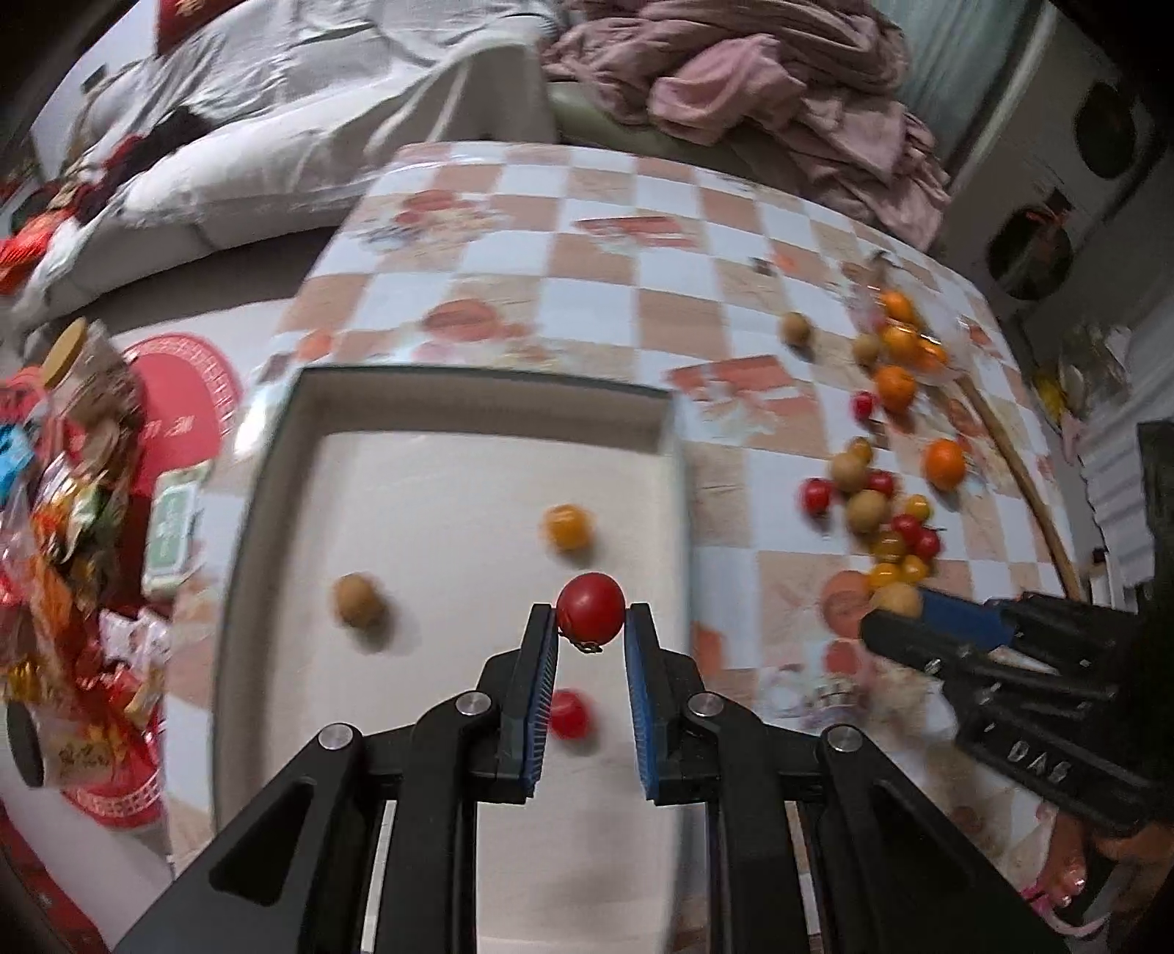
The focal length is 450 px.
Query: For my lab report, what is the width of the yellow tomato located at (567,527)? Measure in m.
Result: It measures about 0.021 meters.
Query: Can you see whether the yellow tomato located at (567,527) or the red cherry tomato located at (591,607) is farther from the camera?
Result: The yellow tomato.
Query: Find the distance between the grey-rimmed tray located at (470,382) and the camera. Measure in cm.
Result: Depth: 22.0 centimeters.
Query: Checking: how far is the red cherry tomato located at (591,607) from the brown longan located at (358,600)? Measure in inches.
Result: About 4.7 inches, straight-line.
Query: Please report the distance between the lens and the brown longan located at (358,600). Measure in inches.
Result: Maybe 6.8 inches.
